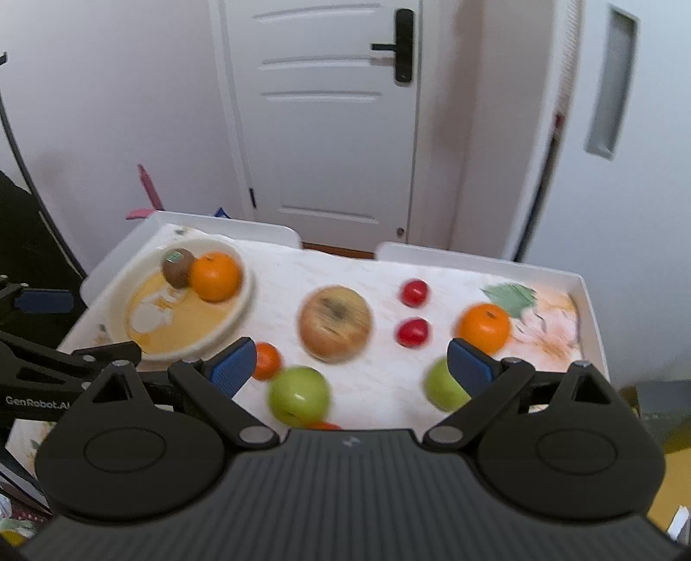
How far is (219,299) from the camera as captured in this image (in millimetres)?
353

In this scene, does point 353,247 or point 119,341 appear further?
point 353,247

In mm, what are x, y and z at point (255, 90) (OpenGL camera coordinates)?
(-386, 722, -1133)

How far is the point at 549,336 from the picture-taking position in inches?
12.48

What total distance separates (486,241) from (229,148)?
121.0 centimetres

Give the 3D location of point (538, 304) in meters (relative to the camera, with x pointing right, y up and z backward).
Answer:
(0.229, -0.045, -0.342)

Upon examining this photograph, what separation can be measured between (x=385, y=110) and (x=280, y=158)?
51.2 cm

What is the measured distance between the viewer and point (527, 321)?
0.334 m

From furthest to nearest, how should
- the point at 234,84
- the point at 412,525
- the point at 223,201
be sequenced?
the point at 223,201
the point at 234,84
the point at 412,525

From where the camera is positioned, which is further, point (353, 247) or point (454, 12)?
point (353, 247)

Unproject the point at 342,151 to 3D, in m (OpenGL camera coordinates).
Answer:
(-0.031, 0.465, -1.240)

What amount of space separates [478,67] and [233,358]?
1127 mm

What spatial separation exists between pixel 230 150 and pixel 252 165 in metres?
0.126

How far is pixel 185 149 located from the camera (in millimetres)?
1064

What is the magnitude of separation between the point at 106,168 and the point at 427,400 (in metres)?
1.014

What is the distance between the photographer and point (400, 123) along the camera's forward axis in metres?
1.098

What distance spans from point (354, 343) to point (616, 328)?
0.559 m

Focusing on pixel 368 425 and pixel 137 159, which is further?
pixel 137 159

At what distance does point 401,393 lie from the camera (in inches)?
11.13

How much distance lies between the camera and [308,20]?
35.38 inches

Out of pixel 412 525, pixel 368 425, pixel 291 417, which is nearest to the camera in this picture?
pixel 412 525

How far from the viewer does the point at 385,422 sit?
26.1cm

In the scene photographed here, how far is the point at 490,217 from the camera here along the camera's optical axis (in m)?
0.573
